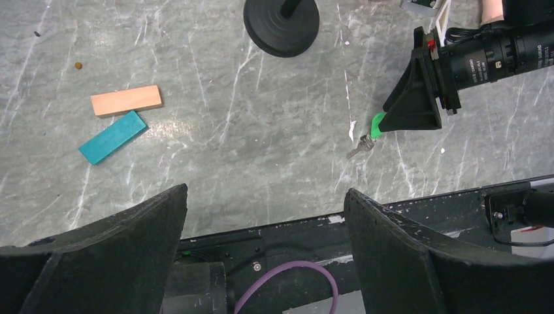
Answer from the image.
Operator: If the robot grabbed the teal block at (x=127, y=127) when it meant to grab the key at (x=366, y=144), did it err to the right or left?
Robot: Left
Operator: If you sort the key at (x=366, y=144) and the wooden block at (x=141, y=98) by negative x ascending, which is at index 0, the key at (x=366, y=144) or the wooden block at (x=141, y=98)?
Robot: The key
Operator: Judged from the camera's view, is the sentence 'the teal block at (x=127, y=127) is not on the gripper's right' true or false?
Robot: True
